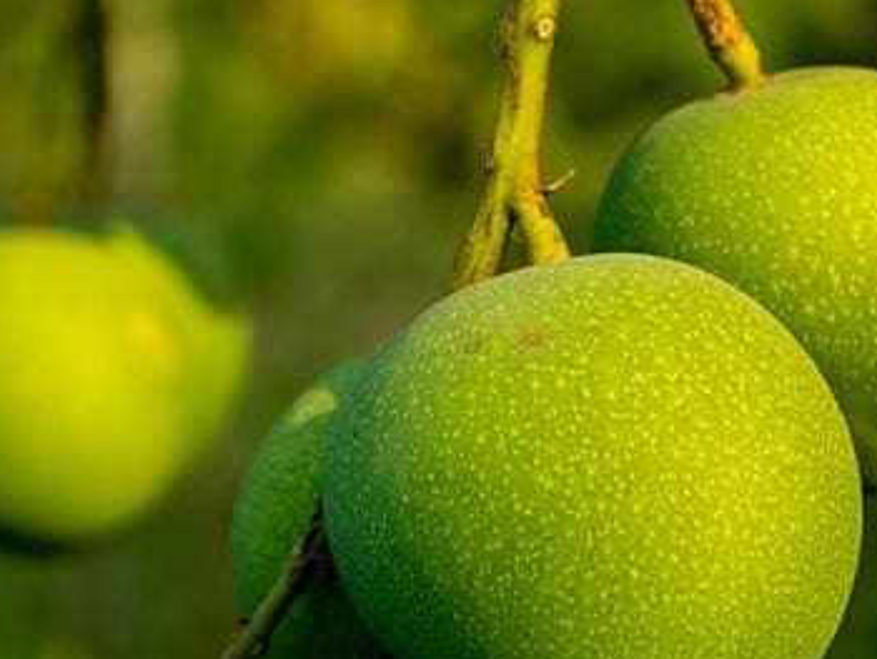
Prompt: Find the distance between the unripe mango near (600, 512) and the camera.
a: 314 mm
b: 547 mm
Response: b

Prompt: How distant is the surface at (499, 499) from the unripe mango near (600, 512)?
a: 52 mm
b: 27 mm
c: 14 mm
Response: c

Prompt: What's the depth of the surface at (499, 499) in this frame?
a: 546 mm
b: 2073 mm
c: 1064 mm
Response: a

Prompt: The surface at (737, 477) from the surface at (597, 605), distance?
Response: 27 mm

Prompt: What depth does the camera see the surface at (597, 605) at?
a: 1666 mm
b: 547 mm
c: 1149 mm
d: 792 mm
Response: b

Prompt: Compute the depth of the surface at (737, 477) in camera coordinates.
a: 953 mm
b: 549 mm
c: 316 mm
d: 1656 mm
Response: b

Prompt: At what distance from the camera does the surface at (685, 597) appear?
a: 253 mm
b: 546 mm
c: 2553 mm
d: 1181 mm
Response: b

